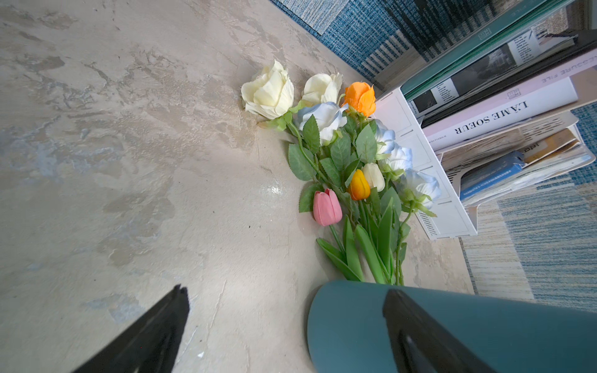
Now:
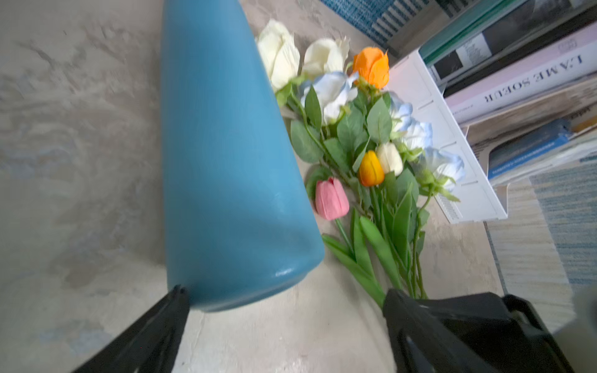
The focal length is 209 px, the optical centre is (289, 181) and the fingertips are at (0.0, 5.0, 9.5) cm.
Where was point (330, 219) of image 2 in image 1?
[325, 225]
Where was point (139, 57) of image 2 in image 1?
[174, 79]
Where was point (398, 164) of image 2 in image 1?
[381, 182]
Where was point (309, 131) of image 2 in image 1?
[304, 152]
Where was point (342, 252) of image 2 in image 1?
[335, 255]
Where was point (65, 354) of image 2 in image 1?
[108, 322]
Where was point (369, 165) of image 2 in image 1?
[358, 181]
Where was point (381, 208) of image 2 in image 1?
[367, 219]
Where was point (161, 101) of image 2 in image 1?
[189, 116]
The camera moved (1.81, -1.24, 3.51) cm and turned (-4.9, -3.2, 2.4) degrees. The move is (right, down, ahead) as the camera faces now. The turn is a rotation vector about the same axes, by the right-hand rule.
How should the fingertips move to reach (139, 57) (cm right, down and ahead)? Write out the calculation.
In image 1: (174, 79)
Lens distortion: small
Without the rotation = (174, 79) rotated by (4.9, 3.2, -2.4) degrees = (179, 64)
Parallax in x = 179 - 139 = 40 px
Pixels from centre = 179 - 289 = -110 px
Depth = (focal length · move right - pixels from centre · move ahead) / parallax = (209 · 1.81 - (-110) · 3.51) / 40 = (378.29 - (-386.1)) / 40 = 764.39 / 40 = 19.1 cm
Right of the camera ≈ -13.7 cm
Down from the camera ≈ -10.6 cm
Offset = (right, down, depth) - fingertips = (-13.7, -10.6, 19.1) - (0.0, 5.0, 9.5) = (-13.7, -15.6, 9.6) cm
If I closed now, would that point be between the fingertips? no
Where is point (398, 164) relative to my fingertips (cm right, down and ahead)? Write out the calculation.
In image 1: (381, 182)
Lens distortion: small
Without the rotation = (381, 182) rotated by (4.9, 3.2, -2.4) degrees = (395, 160)
Parallax in y = 160 - 164 = -4 px, too small to triangulate
Estimated depth ≈ 27.2 cm
Right of the camera ≈ 14.3 cm
Down from the camera ≈ -2.1 cm
Offset = (right, down, depth) - fingertips = (14.3, -2.1, 27.2) - (0.0, 5.0, 9.5) = (14.3, -7.1, 17.7) cm
If I closed now, would that point be between the fingertips? no
